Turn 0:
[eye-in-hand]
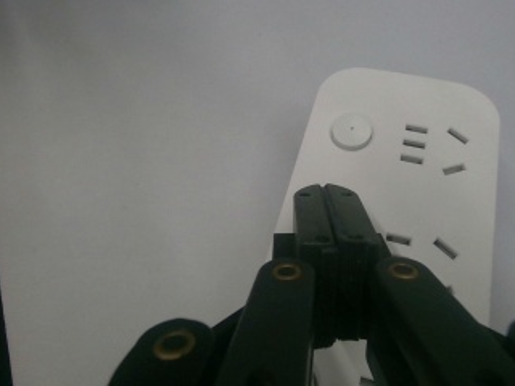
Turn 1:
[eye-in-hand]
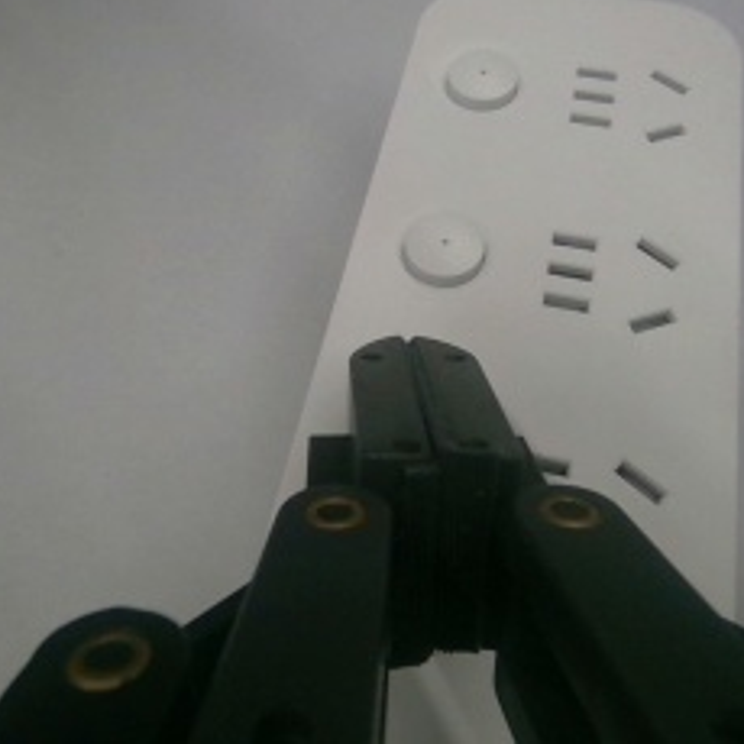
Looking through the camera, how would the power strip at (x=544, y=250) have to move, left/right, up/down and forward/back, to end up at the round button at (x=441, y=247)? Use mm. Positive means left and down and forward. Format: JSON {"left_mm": 19, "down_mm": 0, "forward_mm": -1}
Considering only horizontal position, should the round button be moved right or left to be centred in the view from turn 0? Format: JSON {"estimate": "left"}
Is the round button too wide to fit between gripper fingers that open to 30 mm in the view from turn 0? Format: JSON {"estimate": false}
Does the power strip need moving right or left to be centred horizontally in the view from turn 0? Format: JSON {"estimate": "left"}
